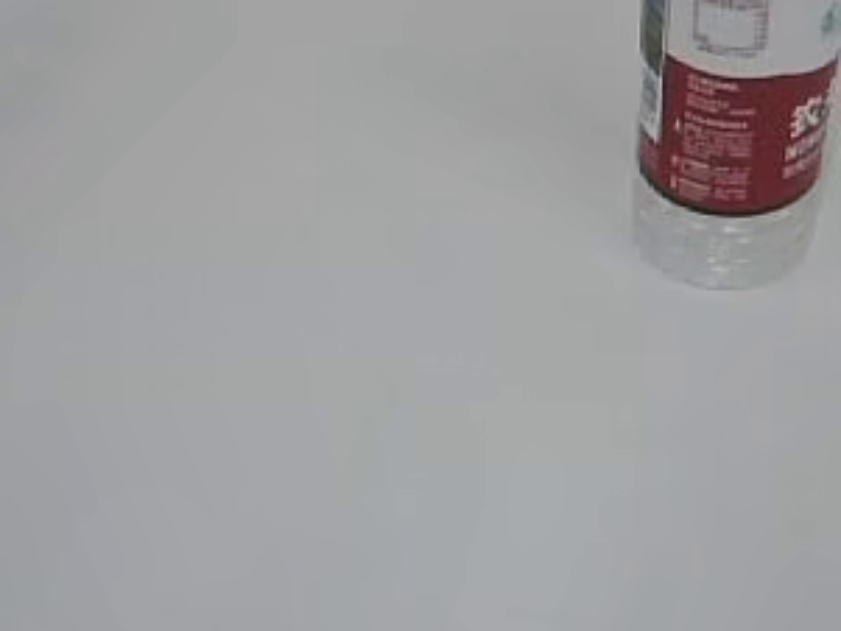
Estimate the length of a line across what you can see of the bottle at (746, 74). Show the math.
True size ≈ 5.8 cm
Edge pixels: (644, 70), (834, 79)
Size in pixels = sqrt((834 - 644)^2 + (79 - 70)^2) = 190 px
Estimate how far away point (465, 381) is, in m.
0.443
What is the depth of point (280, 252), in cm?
47.9
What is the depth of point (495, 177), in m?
0.506
